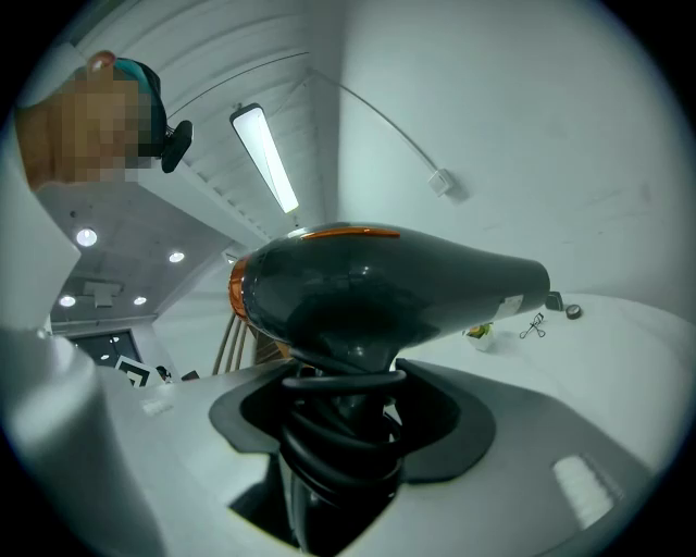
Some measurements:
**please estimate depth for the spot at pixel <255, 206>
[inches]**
71.6 in

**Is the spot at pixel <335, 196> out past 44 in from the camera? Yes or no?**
yes

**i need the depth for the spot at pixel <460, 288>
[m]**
0.087 m

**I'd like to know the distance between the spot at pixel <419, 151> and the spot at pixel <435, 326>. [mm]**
823 mm

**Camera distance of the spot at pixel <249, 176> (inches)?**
54.4 in

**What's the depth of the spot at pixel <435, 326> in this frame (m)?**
0.090 m

